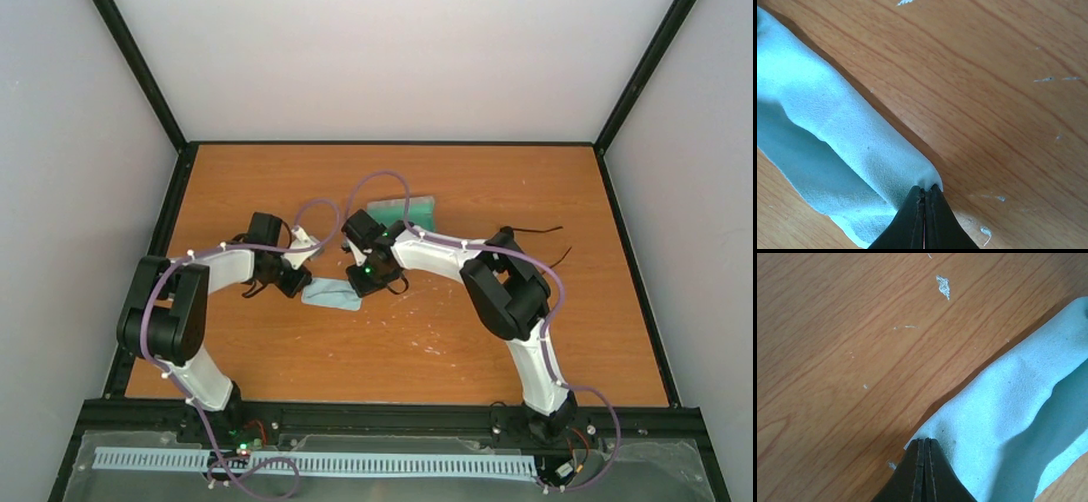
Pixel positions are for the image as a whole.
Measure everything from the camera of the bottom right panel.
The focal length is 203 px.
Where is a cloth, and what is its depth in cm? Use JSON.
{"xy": [1015, 403], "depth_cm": 9.9}
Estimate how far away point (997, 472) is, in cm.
9.9
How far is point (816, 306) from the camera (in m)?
0.10
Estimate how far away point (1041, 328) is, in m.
0.11
